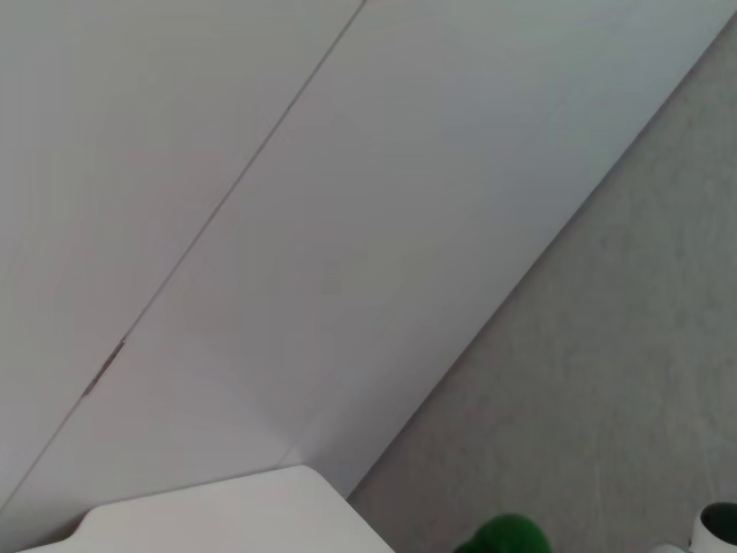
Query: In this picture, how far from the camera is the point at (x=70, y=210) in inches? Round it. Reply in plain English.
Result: The camera sees the point at (x=70, y=210) at a depth of 14 inches.
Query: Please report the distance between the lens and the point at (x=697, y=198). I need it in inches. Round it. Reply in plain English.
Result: From the lens, the point at (x=697, y=198) is about 42 inches away.
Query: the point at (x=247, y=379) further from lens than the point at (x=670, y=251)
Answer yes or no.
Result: No
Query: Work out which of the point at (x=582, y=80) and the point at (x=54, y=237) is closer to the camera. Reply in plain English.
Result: In the depth comparison of the point at (x=582, y=80) and the point at (x=54, y=237), the closer one is the point at (x=54, y=237).
